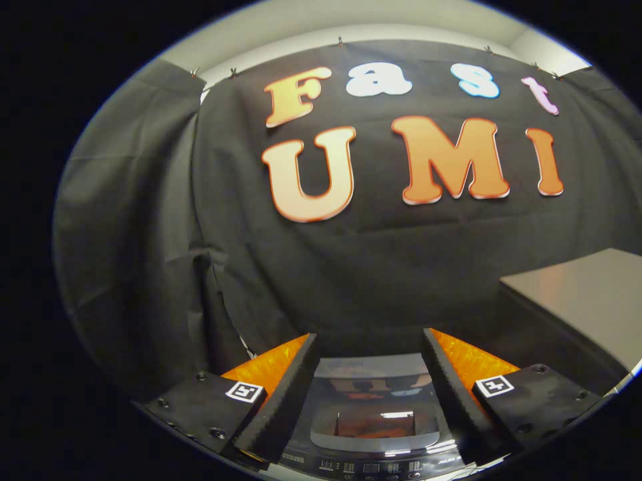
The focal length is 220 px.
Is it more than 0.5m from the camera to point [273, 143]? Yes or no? Yes
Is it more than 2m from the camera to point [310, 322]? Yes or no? No
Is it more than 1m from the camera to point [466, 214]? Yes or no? No
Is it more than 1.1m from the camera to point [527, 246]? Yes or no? No
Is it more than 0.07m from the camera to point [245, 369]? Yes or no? Yes
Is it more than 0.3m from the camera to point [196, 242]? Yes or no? Yes
